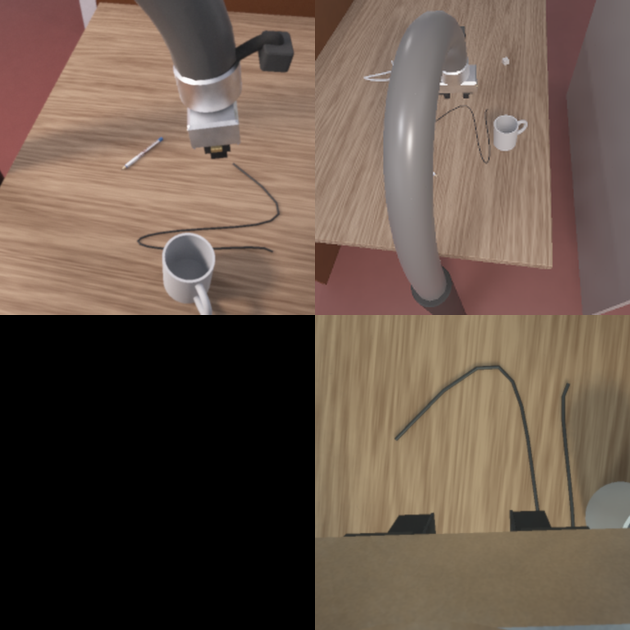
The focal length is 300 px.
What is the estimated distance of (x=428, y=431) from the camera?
293 mm

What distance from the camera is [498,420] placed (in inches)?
11.32

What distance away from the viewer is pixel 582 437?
11.17 inches

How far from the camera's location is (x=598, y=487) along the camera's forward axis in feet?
0.945

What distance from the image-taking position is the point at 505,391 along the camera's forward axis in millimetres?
284

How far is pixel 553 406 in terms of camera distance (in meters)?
0.282

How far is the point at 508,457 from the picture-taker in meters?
0.291

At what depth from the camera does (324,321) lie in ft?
0.948

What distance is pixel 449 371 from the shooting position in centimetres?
28.6
